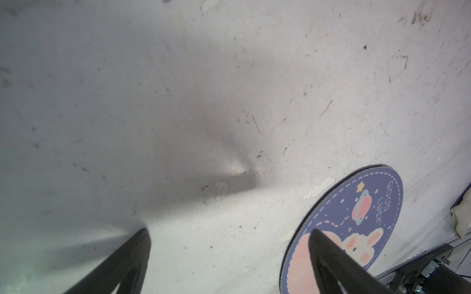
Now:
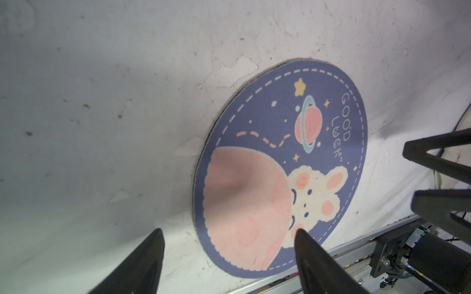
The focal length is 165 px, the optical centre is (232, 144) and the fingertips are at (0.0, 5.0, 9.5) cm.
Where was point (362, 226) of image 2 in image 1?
[387, 263]
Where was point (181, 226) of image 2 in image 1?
[272, 282]
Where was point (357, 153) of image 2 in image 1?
[392, 216]
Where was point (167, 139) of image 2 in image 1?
[276, 234]
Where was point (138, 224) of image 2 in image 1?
[249, 284]
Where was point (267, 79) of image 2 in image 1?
[341, 187]
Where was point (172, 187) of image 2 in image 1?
[272, 260]
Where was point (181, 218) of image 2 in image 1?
[272, 278]
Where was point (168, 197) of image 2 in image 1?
[268, 267]
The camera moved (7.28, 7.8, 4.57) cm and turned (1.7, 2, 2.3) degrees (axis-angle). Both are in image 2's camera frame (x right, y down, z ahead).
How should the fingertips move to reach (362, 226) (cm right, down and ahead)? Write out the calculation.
Match in image 1: (387, 263)
Lens distortion: small, but non-square pixels can throw off triangulation
Estimated depth ≈ 22.3 cm
Right of the camera ≈ 17.6 cm
Down from the camera ≈ 10.3 cm
Offset = (right, down, depth) - fingertips = (17.6, 10.3, 22.3) - (0.0, 5.0, 9.5) = (17.6, 5.3, 12.8) cm
Between the fingers? no
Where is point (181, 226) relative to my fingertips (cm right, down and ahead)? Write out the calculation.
Match in image 1: (272, 282)
Lens distortion: small
Without the rotation = (272, 282) rotated by (-1.7, -2, -2.3) degrees = (273, 288)
Parallax in x = 273 - 181 = 92 px
Pixels from centre = 273 - 232 = 41 px
Depth = (focal length · move right - pixels from centre · move ahead) / parallax = (165 · 7.28 - 41 · 4.57) / 92 = (1201.2 - 187.37) / 92 = 1013.83 / 92 = 11.0 cm
Right of the camera ≈ -3.4 cm
Down from the camera ≈ 5.1 cm
Offset = (right, down, depth) - fingertips = (-3.4, 5.1, 11.0) - (0.0, 5.0, 9.5) = (-3.4, 0.1, 1.5) cm
Between the fingers? maybe
